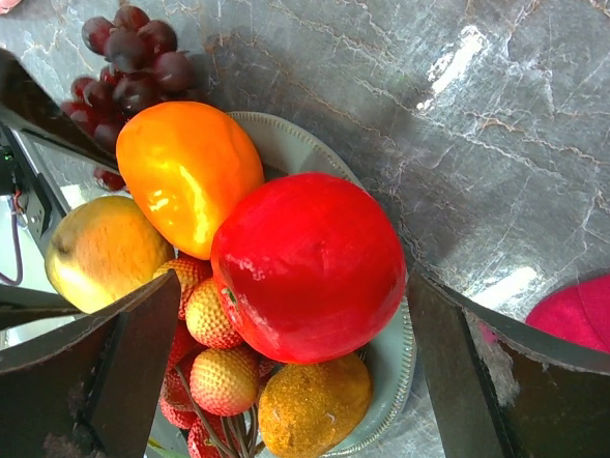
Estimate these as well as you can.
Say how much deeper point 474,269 sits than point 439,302.
about 0.064 m

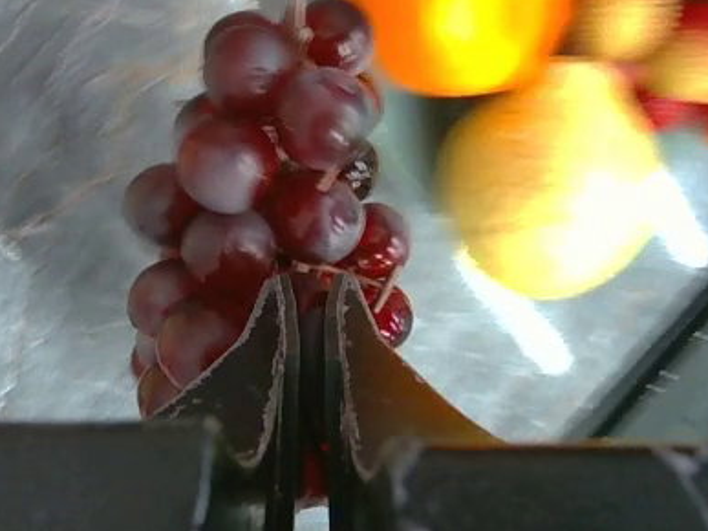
Say how much deeper point 650,401 sits than point 438,86.
about 0.228 m

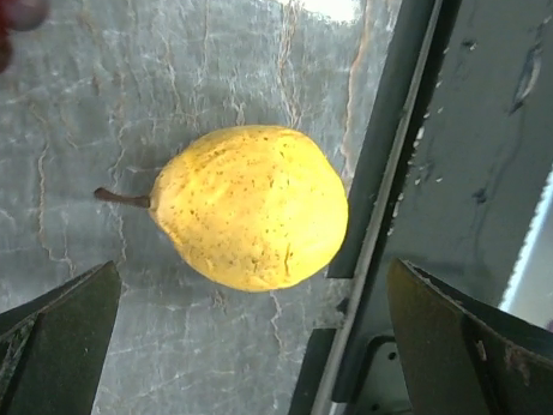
Say how much deeper point 481,35 sits than point 97,85.
about 0.070 m

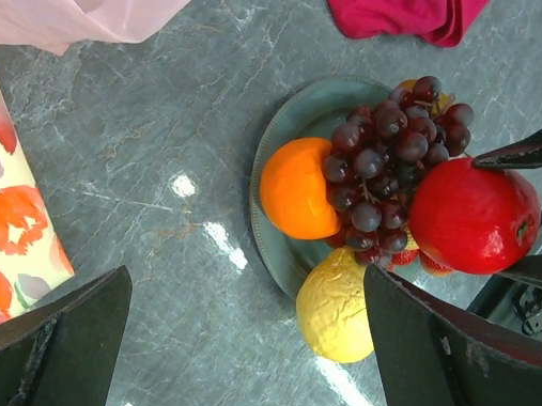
Say how much deeper point 152,293 sits than point 28,349.
about 0.247 m

